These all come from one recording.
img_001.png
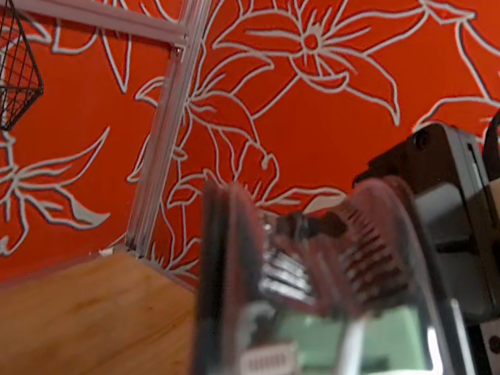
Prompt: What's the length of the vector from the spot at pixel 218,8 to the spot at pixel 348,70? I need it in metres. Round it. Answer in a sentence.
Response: The actual distance between the spot at pixel 218,8 and the spot at pixel 348,70 is close to 0.28 meters.

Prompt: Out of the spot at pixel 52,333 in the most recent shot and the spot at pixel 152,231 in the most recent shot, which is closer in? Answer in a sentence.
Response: Of the two, the spot at pixel 52,333 in the most recent shot and the spot at pixel 152,231 in the most recent shot, the one nearest the camera is the spot at pixel 52,333 in the most recent shot.

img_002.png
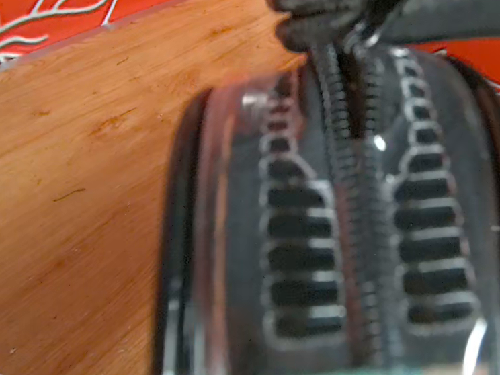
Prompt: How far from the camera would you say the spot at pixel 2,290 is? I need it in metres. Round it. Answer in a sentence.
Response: From the look of it, the spot at pixel 2,290 is 0.41 meters from the camera.

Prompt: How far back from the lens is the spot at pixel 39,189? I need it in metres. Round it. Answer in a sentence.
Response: From the lens, the spot at pixel 39,189 is about 0.48 meters away.

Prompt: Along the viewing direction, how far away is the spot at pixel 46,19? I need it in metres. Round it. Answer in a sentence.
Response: The distance between the lens and the spot at pixel 46,19 is 0.63 meters.

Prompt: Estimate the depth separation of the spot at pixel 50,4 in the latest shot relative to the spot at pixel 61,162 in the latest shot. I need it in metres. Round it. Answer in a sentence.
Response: The spot at pixel 50,4 in the latest shot is farther from the camera than the spot at pixel 61,162 in the latest shot by 0.12 meters.

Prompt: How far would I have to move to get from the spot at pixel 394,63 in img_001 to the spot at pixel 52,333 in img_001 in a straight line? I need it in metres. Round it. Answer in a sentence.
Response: The segment joining the spot at pixel 394,63 in img_001 and the spot at pixel 52,333 in img_001 has a length of 0.61 meters.

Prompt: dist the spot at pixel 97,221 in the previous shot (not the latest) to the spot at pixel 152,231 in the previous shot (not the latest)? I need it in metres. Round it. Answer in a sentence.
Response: The straight-line distance between the spot at pixel 97,221 in the previous shot (not the latest) and the spot at pixel 152,231 in the previous shot (not the latest) is 0.12 meters.

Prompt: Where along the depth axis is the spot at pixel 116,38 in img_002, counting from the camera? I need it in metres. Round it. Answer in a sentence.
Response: The camera's distance to the spot at pixel 116,38 in img_002 comes out to 0.64 meters.

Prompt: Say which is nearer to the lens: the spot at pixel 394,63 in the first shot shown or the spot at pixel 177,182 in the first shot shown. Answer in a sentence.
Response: When the spot at pixel 394,63 in the first shot shown and the spot at pixel 177,182 in the first shot shown are compared by distance to the camera, the closer is the spot at pixel 394,63 in the first shot shown.

